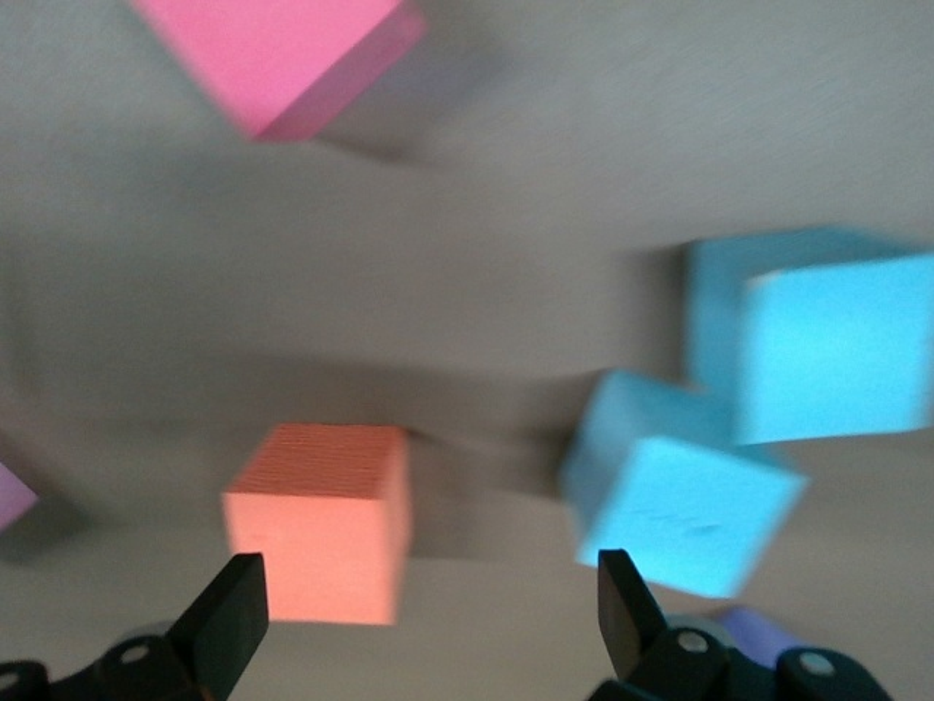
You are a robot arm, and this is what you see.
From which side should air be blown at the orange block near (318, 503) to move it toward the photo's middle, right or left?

left

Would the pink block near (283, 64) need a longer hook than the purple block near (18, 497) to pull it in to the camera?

no

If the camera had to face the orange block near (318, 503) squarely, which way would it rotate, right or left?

left

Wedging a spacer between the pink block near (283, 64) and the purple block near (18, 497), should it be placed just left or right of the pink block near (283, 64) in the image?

left

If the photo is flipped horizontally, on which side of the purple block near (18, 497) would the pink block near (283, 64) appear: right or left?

left

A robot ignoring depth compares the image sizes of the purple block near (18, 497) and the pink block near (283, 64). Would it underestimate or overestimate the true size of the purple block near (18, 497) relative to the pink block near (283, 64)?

underestimate

